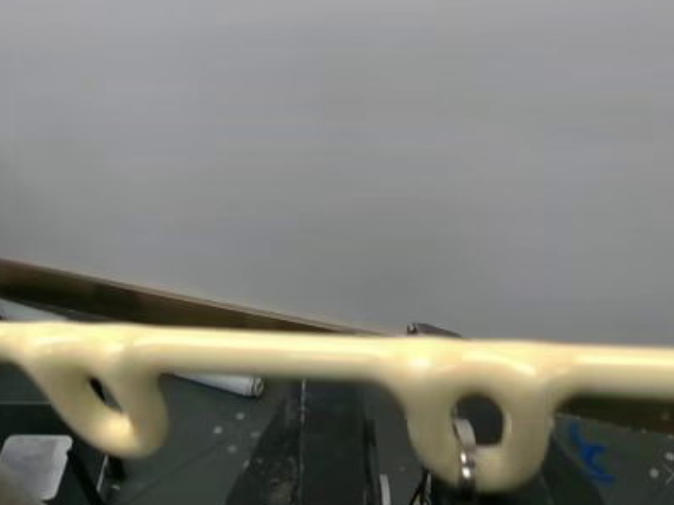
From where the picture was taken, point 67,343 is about 0.069 metres away.
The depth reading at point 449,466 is 0.068 metres.
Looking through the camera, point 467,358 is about 0.064 metres away.
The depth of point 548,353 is 0.065 metres.
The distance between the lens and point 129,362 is 0.068 metres.
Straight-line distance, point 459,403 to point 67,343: 0.041 metres.
